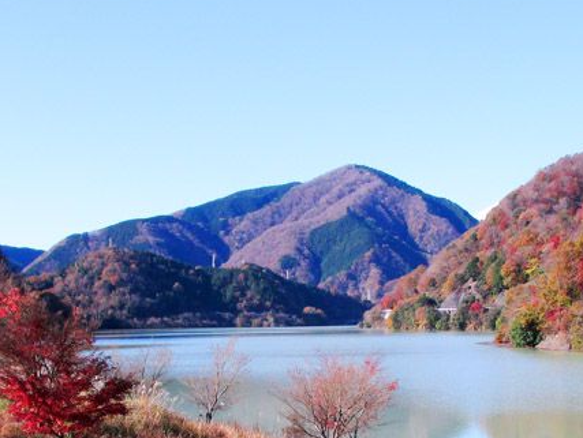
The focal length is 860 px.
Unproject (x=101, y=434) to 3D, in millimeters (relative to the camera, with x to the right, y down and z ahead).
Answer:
(-3210, 3665, 14673)

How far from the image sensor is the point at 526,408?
89.4ft

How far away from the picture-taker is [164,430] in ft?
53.8

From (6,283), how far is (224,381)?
11814mm

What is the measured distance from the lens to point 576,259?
2636 inches

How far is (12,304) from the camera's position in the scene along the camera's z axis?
19.8 meters

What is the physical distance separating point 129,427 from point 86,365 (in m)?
2.78

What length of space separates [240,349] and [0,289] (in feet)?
140

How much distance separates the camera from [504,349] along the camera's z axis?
218ft

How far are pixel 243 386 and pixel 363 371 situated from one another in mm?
19933

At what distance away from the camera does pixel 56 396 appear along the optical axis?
12252 millimetres

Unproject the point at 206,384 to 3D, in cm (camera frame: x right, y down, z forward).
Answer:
(-244, 478, 2486)

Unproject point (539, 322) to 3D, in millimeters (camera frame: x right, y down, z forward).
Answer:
(20363, 8484, 68911)

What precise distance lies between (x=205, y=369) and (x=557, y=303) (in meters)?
34.8

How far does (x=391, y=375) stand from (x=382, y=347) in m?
30.3

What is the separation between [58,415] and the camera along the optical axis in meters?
12.2

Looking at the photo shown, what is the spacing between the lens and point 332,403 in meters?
15.8

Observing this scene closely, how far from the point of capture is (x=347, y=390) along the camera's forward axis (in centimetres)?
1621
